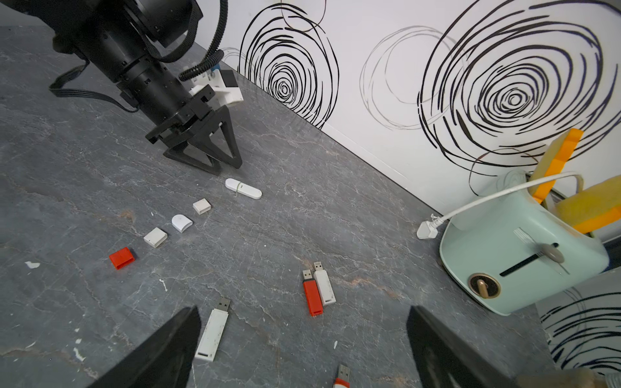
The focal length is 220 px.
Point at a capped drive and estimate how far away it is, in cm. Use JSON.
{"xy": [243, 188], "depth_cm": 35.0}
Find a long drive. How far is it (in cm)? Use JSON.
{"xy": [213, 330], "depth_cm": 22.1}
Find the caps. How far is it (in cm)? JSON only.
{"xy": [181, 223], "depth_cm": 27.9}
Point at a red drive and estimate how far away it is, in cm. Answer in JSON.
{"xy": [312, 297], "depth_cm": 27.7}
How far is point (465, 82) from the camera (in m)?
0.430
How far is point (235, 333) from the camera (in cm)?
23.3
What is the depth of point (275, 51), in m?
0.582
